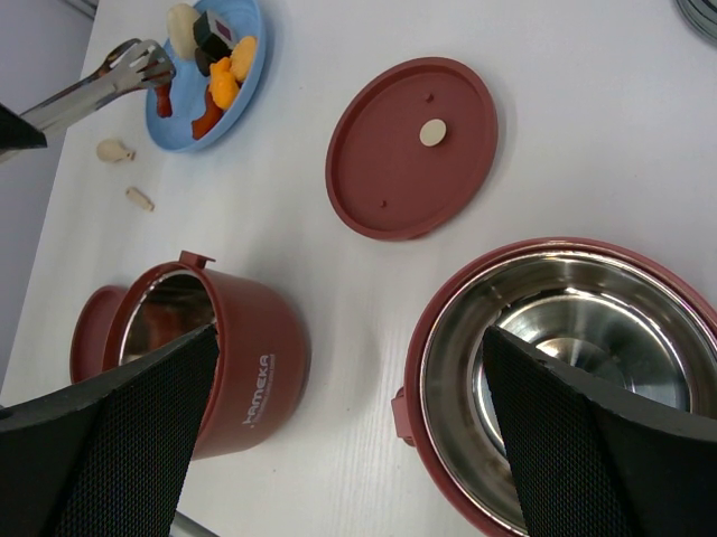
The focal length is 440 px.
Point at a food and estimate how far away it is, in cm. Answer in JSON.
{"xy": [242, 55], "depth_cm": 46.2}
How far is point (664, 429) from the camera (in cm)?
6.9
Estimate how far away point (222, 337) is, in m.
0.281
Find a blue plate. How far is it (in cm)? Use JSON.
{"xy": [170, 133], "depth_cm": 52.3}
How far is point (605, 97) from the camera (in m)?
0.272
